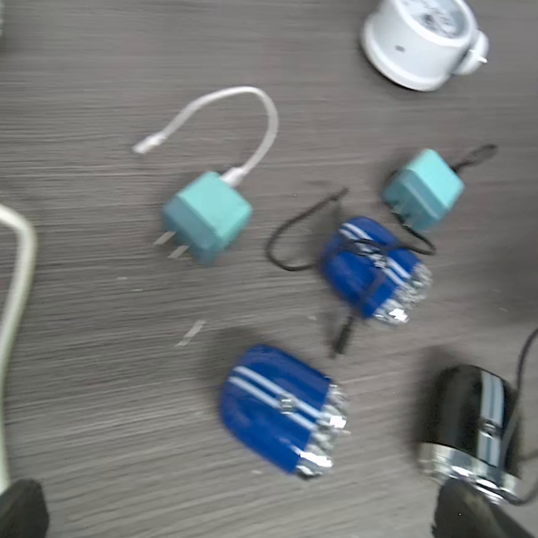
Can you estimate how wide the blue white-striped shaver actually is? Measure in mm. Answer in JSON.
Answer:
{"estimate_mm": 67}
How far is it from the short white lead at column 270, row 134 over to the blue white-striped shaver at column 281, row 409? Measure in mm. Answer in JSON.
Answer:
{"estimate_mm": 210}
